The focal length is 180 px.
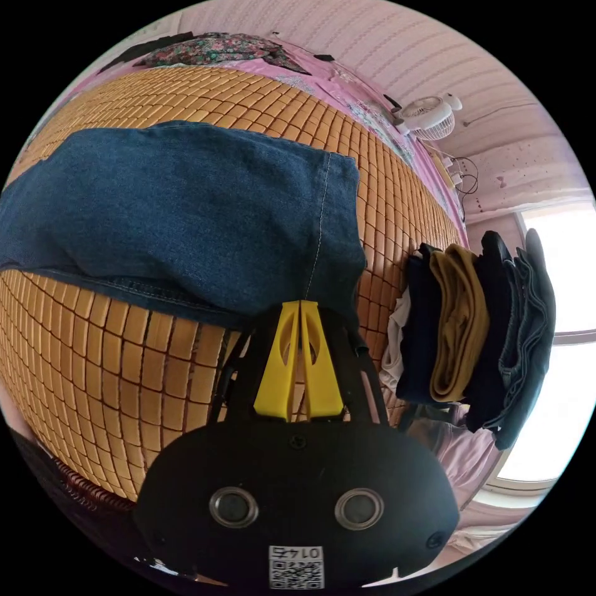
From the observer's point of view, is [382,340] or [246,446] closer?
[246,446]

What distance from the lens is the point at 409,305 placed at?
230mm

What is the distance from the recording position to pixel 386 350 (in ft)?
0.73

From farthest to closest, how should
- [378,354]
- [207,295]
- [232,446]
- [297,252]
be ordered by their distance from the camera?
[378,354] > [297,252] > [207,295] > [232,446]

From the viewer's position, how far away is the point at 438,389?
0.494 ft

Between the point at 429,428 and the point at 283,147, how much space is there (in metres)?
0.51

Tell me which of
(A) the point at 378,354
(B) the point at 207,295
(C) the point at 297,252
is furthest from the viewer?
(A) the point at 378,354

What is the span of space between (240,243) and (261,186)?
6.8 centimetres

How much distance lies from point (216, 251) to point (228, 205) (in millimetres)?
48

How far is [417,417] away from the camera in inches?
8.99

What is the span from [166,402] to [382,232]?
1.171ft

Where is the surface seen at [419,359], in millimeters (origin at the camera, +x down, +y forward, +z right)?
(74, 178, 151)

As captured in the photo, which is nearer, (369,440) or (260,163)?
(369,440)

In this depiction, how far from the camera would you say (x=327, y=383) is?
6.5cm

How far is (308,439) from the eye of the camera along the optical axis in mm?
43

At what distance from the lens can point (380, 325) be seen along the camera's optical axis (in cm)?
23.2

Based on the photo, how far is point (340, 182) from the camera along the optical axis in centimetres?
21.3

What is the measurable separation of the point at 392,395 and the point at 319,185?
33.0cm

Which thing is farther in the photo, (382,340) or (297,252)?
(382,340)

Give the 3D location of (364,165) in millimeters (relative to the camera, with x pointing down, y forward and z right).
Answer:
(-250, 263, 125)

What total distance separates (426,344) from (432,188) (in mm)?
610

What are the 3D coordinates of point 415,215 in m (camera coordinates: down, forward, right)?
(-0.186, 0.317, 0.262)

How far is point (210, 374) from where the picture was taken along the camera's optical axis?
13.9 cm
